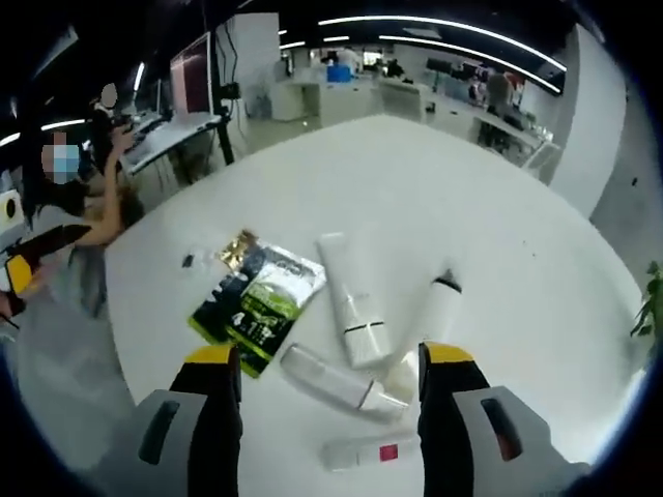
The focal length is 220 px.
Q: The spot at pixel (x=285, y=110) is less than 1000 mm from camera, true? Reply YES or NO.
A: NO.
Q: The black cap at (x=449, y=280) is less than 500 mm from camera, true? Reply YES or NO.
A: YES.
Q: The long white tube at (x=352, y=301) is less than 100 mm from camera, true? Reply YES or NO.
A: NO.
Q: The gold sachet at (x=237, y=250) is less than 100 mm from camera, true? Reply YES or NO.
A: NO.
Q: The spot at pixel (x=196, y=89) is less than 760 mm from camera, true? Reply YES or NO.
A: YES.
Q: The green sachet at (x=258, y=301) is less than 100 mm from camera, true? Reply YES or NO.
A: NO.
